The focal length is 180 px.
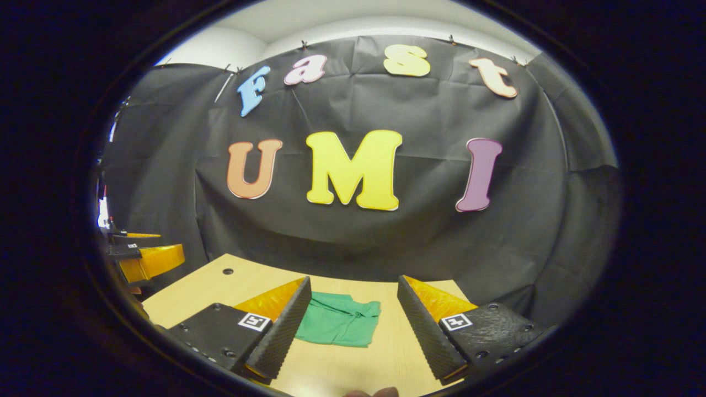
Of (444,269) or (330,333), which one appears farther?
(444,269)

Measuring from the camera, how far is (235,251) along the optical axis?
79.4 cm

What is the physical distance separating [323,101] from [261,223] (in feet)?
2.129

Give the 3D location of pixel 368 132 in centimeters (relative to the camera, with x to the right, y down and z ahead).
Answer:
(5.0, -28.7, 58.1)

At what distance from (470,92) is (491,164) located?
36.2 cm

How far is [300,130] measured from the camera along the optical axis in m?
0.637

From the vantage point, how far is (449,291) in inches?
21.76

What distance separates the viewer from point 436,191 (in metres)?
0.561

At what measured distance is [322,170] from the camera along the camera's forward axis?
0.638m

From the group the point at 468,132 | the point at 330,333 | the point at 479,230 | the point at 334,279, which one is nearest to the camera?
the point at 330,333

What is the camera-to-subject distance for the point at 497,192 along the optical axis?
50.4 cm

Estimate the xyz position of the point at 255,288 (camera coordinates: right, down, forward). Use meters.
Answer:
(-0.374, 0.363, 0.519)

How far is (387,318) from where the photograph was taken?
444 mm

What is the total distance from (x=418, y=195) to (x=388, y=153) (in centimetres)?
19.2

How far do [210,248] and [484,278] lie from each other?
1464 millimetres

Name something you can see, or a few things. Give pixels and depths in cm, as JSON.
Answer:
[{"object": "shirt", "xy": [337, 326], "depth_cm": 39.3}]

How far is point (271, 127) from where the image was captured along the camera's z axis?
658 millimetres

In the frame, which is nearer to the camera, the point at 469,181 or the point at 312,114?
the point at 469,181
